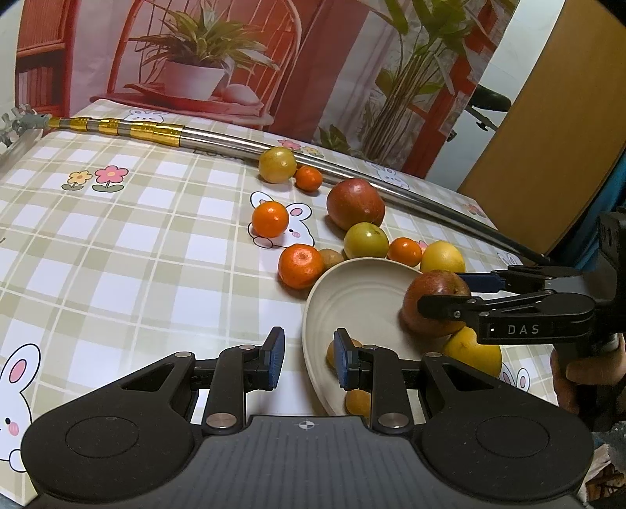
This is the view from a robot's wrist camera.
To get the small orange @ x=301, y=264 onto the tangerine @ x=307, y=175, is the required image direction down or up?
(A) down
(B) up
B
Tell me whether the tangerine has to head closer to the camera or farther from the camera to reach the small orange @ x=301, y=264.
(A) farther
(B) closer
B
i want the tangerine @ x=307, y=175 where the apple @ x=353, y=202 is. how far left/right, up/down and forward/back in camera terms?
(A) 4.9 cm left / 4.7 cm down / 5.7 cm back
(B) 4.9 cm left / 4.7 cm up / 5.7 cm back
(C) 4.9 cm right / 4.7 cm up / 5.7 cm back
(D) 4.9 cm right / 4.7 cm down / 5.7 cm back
D
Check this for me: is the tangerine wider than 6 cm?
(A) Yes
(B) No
B
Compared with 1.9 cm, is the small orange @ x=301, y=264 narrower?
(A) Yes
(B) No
B
